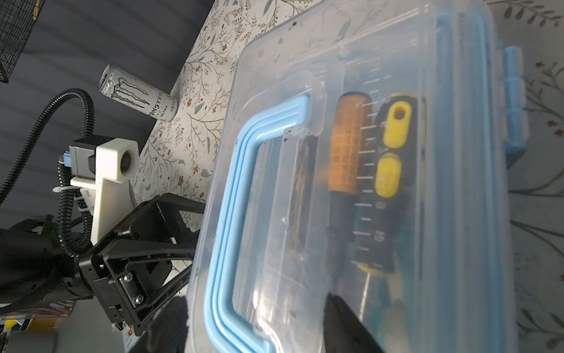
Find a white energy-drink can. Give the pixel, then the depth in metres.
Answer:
[137, 95], 0.494 metres

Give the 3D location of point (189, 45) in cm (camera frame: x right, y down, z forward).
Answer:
(-23.6, -30.9, 63.6)

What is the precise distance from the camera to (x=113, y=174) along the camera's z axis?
0.207 meters

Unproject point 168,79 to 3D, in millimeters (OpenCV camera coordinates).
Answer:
(-291, -232, 643)

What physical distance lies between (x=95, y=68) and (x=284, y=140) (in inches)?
23.71

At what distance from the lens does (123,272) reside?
0.664 ft

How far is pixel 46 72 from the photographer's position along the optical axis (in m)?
0.495

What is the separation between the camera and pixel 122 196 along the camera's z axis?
232 millimetres

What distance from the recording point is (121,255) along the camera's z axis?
0.652ft

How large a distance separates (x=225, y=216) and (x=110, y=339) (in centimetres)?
48.5

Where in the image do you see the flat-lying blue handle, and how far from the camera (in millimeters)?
(232,215), 166 millimeters

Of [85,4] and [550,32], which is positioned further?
[85,4]

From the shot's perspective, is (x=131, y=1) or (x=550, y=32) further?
(x=131, y=1)

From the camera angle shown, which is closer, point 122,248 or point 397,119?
point 397,119

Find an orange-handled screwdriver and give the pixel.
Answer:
[345,144]

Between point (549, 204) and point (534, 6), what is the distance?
13.1 centimetres

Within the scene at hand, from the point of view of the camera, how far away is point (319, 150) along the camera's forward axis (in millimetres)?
140

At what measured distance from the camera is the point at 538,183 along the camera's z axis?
0.576 ft

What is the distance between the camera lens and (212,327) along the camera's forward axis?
0.157m

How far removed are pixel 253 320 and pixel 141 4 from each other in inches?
25.72
